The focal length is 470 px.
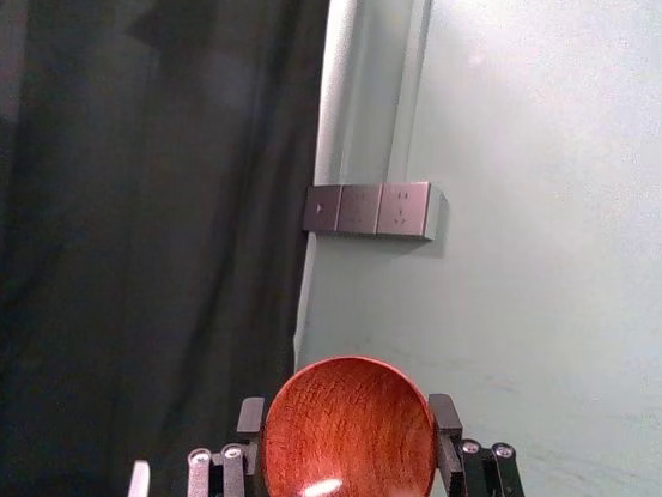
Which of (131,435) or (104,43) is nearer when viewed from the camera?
(104,43)

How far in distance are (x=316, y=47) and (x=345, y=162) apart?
0.796ft

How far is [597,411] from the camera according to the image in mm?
594

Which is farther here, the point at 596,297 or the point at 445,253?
the point at 445,253

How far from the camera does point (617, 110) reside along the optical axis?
2.026ft

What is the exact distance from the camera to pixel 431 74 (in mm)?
804

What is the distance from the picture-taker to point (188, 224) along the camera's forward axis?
82.1cm

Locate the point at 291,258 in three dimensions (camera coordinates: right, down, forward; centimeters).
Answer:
(-7.6, 1.8, 90.5)

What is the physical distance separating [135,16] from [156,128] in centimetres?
18.1

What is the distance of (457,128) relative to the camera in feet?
2.503

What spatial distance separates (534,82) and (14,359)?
2.892 feet

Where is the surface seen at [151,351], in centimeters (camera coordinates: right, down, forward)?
(-31.1, 17.9, 80.7)

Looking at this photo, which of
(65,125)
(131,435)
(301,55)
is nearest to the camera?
(65,125)

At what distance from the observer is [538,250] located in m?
0.661

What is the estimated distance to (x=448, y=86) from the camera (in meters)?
0.781

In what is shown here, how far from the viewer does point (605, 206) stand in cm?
61.4

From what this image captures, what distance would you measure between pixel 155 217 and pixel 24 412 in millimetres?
363
